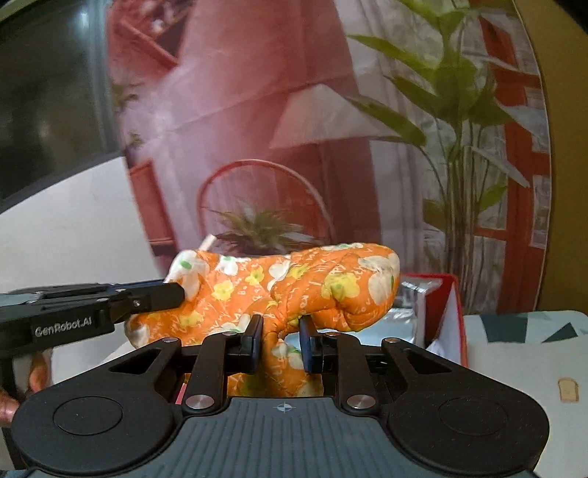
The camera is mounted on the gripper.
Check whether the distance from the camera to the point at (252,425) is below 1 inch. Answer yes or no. no
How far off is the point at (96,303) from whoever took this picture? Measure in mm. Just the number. 136
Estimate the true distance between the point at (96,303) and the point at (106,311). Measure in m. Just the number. 0.008
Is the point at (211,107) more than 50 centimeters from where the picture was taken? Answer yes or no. yes
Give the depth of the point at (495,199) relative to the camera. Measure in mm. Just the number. 405
